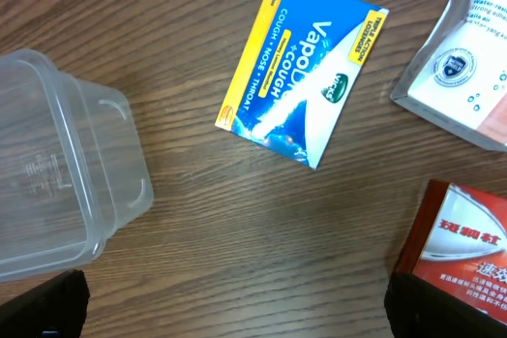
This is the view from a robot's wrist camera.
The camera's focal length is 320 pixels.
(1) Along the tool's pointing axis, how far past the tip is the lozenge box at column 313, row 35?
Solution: about 15.6 cm
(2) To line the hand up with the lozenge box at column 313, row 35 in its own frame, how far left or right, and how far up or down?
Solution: 5.3 cm right; 6.8 cm up
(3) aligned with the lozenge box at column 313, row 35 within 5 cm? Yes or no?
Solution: no
